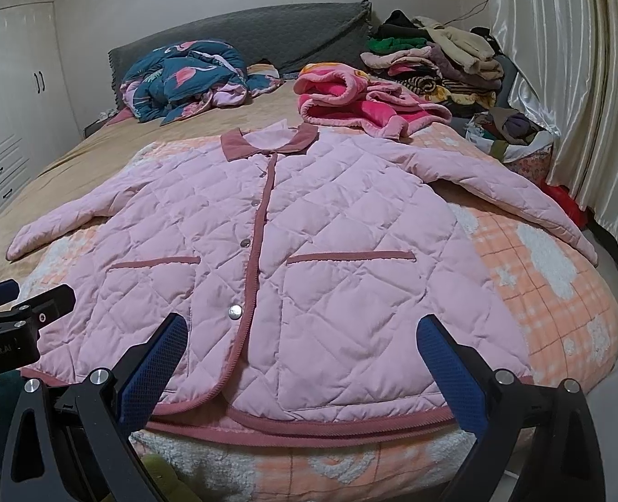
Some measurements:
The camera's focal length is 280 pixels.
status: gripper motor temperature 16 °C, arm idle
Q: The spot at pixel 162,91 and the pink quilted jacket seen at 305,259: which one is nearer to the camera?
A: Between the spot at pixel 162,91 and the pink quilted jacket seen at 305,259, the one more in the foreground is the pink quilted jacket seen at 305,259.
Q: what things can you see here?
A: there's a pink quilted jacket, a bed, an orange checked blanket, some bunched-up bedding, a pile of folded clothes, a white wardrobe and a pale curtain.
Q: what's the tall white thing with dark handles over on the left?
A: it's a white wardrobe with doors and drawers.
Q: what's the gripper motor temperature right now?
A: the gripper motor is at 16 °c.
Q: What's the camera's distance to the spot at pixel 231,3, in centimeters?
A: The camera's distance to the spot at pixel 231,3 comes out to 151.8 centimeters.
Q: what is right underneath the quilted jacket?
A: the jacket is lying on an orange and white checked blanket.
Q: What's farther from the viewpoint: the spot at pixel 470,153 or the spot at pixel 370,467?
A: Of the two, the spot at pixel 470,153 and the spot at pixel 370,467, the farther is the spot at pixel 470,153.
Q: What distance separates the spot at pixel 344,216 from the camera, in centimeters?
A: Along the camera's viewing axis, the spot at pixel 344,216 is 35.9 centimeters out.
